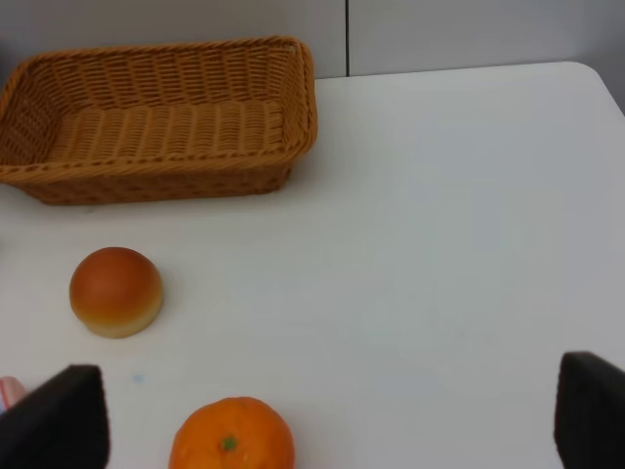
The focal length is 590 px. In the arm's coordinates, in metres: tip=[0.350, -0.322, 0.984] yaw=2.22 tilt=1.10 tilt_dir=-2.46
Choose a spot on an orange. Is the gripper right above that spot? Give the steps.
Orange: at (232, 434)
Going straight down, the gripper lands: below the image
Error right in the image ≈ -0.061 m
Error up in the image ≈ 0.075 m
Image right, in the arm's axes = (cos(yaw), sin(yaw)) = (cos(2.22), sin(2.22)) = (-0.605, 0.797)
Image up, in the arm's axes = (-sin(yaw), cos(yaw)) = (-0.797, -0.605)
Move = error right × image right + error up × image up = -0.061 × (-0.605, 0.797) + 0.075 × (-0.797, -0.605) = (-0.023, -0.094) m
New position = tip + move = (0.350, -0.322) + (-0.023, -0.094) = (0.327, -0.416) m
Distance to move = √((-0.023)² + (-0.094)²) = 0.097 m
Lined up (within 0.02 m)? 0.097 ≥ 0.02, so no
